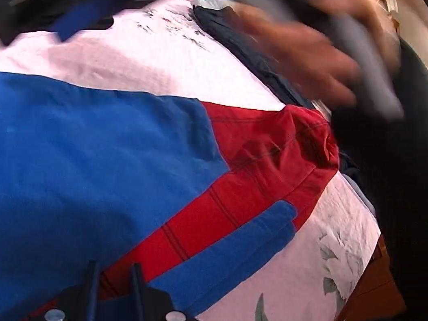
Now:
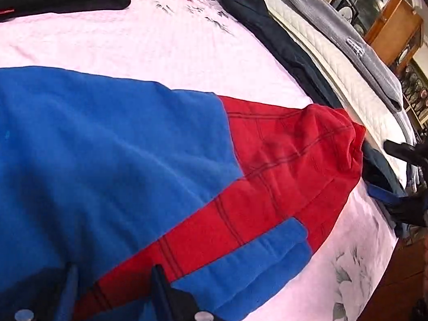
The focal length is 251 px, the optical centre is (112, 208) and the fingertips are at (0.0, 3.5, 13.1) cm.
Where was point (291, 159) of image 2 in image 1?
[272, 154]
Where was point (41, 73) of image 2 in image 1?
[34, 81]
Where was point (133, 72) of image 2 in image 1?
[117, 82]
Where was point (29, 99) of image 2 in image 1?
[24, 99]
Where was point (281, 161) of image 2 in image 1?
[263, 155]
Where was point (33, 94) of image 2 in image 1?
[28, 98]
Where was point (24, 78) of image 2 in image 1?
[19, 84]
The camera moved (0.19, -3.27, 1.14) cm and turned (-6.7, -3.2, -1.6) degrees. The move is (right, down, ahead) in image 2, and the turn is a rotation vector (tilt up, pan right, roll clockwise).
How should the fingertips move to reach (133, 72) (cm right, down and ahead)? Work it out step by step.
In image 1: (117, 82)
Lens distortion: significant, but it mostly cancels in the depth
Corrected for the turn = (117, 82) rotated by (6.7, 3.2, 1.6) degrees = (136, 43)
Shift in y = 43 − 72 = -29 px
Pixels from centre = 43 − 208 = -165 px
Depth = (focal length × move down − pixels from centre × move ahead) ÷ shift = (251 × (-3.27) − (-165) × 1.14) ÷ (-29) = (-820.77 − (-188.1)) ÷ (-29) = -632.67 ÷ (-29) = 21.8 cm
Right of the camera ≈ 2.1 cm
Down from the camera ≈ -13.2 cm
Offset = (right, down, depth) − fingertips = (2.1, -13.2, 21.8) − (0.0, 3.5, 13.1) = (2.1, -16.7, 8.7) cm
Between the fingers? no
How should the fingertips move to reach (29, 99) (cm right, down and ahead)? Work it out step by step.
In image 1: (24, 99)
Lens distortion: too large to triangulate
Depth ≈ 14.9 cm
Right of the camera ≈ -5.5 cm
Down from the camera ≈ -7.2 cm
Offset = (right, down, depth) − fingertips = (-5.5, -7.2, 14.9) − (0.0, 3.5, 13.1) = (-5.5, -10.7, 1.8) cm
Between the fingers? no
